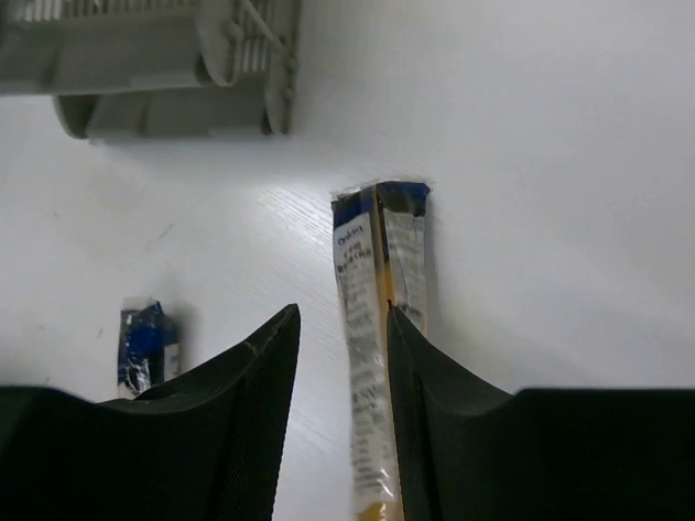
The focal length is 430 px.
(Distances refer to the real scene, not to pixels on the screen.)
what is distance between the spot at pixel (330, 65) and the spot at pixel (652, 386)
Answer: around 39.0 cm
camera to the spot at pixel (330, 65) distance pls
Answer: around 41.1 cm
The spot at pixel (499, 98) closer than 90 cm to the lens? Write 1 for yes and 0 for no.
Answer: 1
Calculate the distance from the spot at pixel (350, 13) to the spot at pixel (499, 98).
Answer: around 16.6 cm
